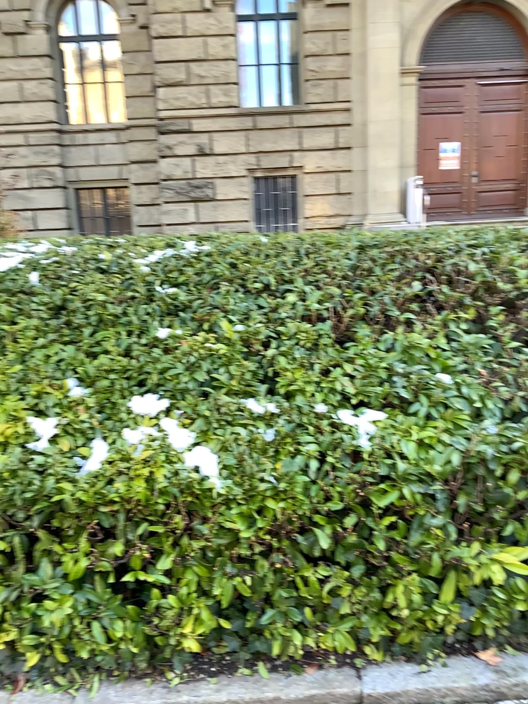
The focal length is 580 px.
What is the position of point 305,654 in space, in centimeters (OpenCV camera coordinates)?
(15, 112, 210)

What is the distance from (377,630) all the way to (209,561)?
65 centimetres

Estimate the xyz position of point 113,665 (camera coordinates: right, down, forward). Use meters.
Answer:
(-0.54, 1.16, 2.10)

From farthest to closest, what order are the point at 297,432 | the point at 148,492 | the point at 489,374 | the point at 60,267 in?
the point at 60,267
the point at 489,374
the point at 297,432
the point at 148,492

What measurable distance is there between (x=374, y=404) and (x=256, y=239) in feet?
4.98

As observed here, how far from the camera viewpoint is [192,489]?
2012mm

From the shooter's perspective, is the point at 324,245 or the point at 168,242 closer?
the point at 324,245

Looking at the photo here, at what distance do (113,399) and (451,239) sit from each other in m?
2.07

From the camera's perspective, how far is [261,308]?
2738 millimetres

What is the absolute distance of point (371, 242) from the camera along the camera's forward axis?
326 centimetres

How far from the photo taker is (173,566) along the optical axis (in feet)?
6.64

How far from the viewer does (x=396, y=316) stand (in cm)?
269

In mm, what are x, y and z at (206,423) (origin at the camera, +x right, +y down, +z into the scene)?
(-217, 304, 2236)

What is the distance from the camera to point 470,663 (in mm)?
2084

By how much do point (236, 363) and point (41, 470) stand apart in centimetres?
85

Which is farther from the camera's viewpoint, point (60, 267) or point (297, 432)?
point (60, 267)

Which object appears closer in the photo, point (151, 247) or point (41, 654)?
point (41, 654)

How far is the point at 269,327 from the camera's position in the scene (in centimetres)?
264

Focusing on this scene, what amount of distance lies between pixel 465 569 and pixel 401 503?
0.35 meters

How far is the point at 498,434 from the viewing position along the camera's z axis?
2.15 meters

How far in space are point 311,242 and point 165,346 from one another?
1202 mm

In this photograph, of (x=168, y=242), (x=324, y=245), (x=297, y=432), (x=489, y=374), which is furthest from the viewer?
(x=168, y=242)

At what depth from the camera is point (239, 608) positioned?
2098mm
